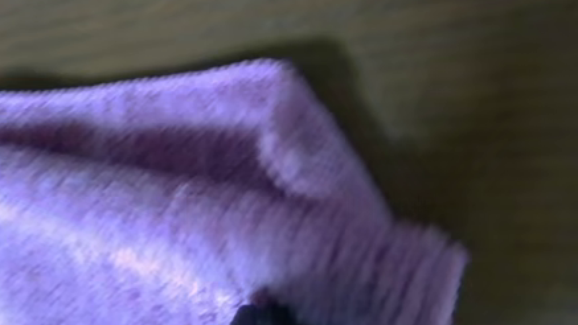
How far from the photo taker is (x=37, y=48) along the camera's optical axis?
126mm

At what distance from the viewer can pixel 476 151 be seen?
0.090 m

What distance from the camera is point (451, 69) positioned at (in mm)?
90

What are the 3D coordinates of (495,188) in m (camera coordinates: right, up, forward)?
(0.042, -0.005, 0.090)

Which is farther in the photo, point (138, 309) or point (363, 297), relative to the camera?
point (138, 309)

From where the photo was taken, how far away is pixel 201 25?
107 millimetres

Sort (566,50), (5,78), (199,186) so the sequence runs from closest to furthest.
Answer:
(566,50)
(199,186)
(5,78)

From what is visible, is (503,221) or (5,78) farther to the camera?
(5,78)

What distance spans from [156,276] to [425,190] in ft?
0.231

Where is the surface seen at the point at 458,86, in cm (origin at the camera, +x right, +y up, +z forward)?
(3.4, 1.5, 9.0)

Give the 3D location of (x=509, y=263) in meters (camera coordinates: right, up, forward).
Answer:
(0.045, -0.021, 0.091)

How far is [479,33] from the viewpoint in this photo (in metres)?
0.087

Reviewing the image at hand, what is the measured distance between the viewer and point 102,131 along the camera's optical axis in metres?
0.117

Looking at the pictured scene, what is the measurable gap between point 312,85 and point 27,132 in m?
0.091

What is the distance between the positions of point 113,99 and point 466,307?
3.98 inches

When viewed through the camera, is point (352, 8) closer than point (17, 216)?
Yes

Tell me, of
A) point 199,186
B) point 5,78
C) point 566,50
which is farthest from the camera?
point 5,78

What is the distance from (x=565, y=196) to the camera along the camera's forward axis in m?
0.086

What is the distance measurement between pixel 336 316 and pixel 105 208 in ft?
0.214

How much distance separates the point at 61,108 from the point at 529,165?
0.119 meters

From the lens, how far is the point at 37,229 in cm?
12.3

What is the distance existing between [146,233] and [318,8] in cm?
6.8

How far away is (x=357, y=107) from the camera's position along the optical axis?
0.097 metres
